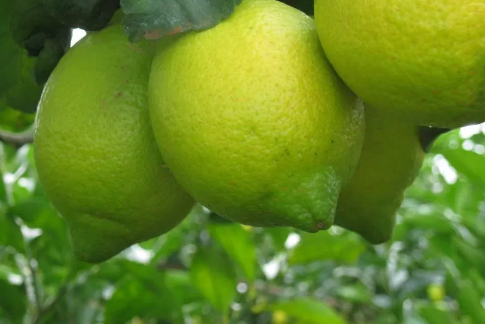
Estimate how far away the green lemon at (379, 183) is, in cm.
52.9
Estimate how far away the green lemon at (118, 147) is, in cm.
51.0
